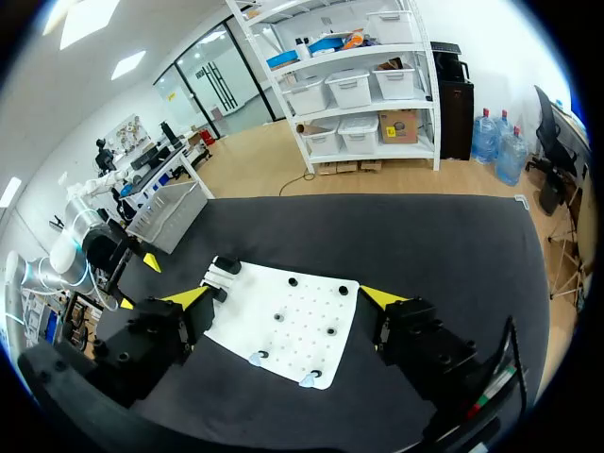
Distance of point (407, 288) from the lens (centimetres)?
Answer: 22.8 centimetres
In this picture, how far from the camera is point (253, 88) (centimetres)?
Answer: 300.8 centimetres
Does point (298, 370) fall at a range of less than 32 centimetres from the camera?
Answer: yep
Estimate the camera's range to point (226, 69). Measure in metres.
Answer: 2.755 metres
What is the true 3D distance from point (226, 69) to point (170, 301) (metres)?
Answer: 4.043 metres
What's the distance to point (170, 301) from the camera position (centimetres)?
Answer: 7.7 centimetres
